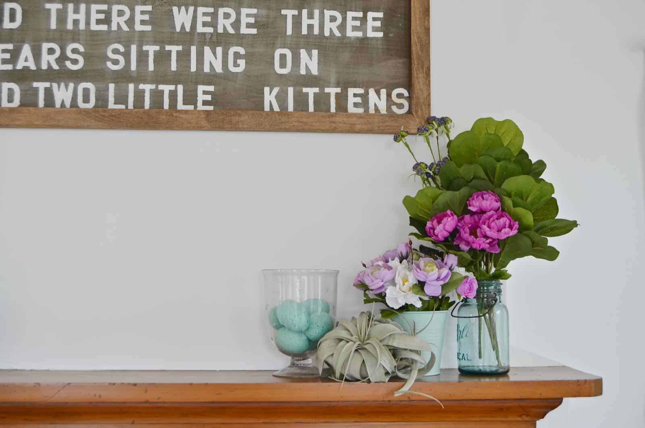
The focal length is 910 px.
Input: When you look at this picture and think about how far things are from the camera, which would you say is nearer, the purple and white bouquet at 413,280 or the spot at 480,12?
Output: the purple and white bouquet at 413,280
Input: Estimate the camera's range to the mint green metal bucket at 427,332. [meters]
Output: 1.690 m
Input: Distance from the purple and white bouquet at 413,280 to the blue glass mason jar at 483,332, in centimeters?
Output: 16.8 cm
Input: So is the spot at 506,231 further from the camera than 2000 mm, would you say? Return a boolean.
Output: false
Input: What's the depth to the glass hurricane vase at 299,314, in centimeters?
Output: 167.5 cm
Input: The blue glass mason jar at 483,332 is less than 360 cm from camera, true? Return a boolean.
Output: true
